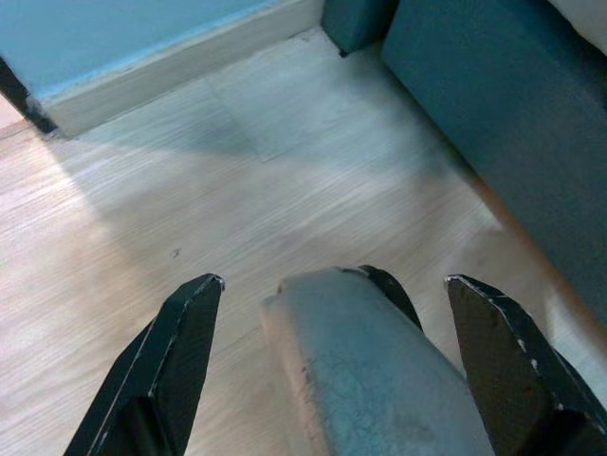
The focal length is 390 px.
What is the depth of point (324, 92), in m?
0.59
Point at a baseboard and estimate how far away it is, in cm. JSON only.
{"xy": [81, 108], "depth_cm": 49.2}
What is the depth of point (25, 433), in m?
0.38
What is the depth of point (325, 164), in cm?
54.5
